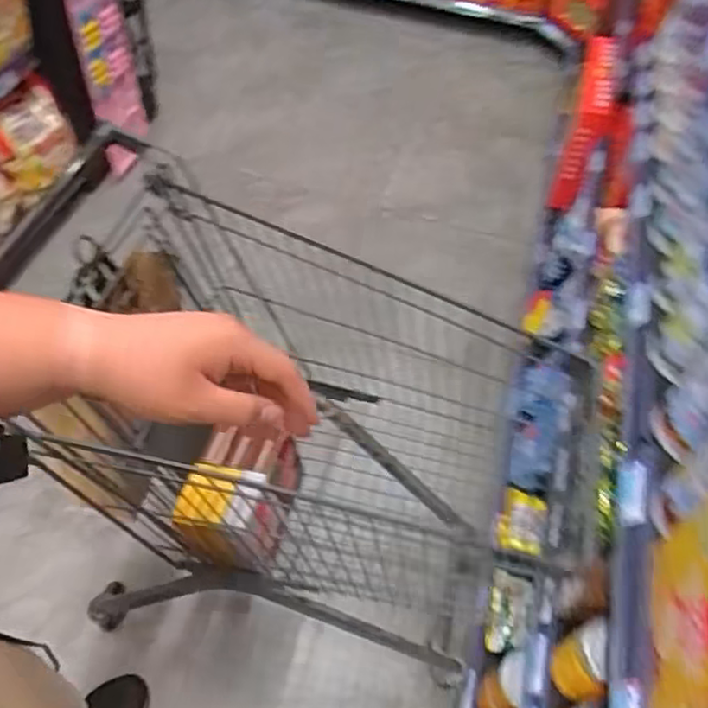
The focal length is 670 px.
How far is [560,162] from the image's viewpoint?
6.699 feet

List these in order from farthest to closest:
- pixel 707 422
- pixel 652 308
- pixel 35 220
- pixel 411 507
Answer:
1. pixel 35 220
2. pixel 411 507
3. pixel 652 308
4. pixel 707 422

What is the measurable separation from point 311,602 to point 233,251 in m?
0.59

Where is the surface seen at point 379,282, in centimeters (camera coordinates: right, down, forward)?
(3.8, -10.8, 101.8)

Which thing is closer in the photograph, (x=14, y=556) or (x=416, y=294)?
(x=416, y=294)

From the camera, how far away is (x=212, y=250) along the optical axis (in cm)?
109.3

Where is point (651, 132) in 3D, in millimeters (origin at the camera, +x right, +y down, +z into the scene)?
(562, -418, 1299)

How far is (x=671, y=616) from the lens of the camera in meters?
0.69

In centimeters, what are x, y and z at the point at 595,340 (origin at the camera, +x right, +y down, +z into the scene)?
(44.8, -2.5, 126.4)

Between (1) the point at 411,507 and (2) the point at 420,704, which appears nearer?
(1) the point at 411,507

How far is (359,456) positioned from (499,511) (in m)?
0.44

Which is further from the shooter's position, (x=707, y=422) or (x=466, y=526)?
(x=466, y=526)

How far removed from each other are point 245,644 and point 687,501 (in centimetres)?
95.8

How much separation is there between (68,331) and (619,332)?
1.07 m

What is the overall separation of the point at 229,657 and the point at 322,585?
0.50 metres

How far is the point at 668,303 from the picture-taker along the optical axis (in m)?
0.97

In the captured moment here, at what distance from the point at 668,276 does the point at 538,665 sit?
60.3cm

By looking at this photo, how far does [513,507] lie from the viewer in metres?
1.44

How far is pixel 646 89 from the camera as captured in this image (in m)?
1.44

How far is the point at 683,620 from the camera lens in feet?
2.20

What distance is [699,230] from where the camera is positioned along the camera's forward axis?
3.221 feet

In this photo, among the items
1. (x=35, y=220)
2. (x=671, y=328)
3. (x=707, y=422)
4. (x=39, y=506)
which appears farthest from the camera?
(x=35, y=220)

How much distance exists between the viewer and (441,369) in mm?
1123
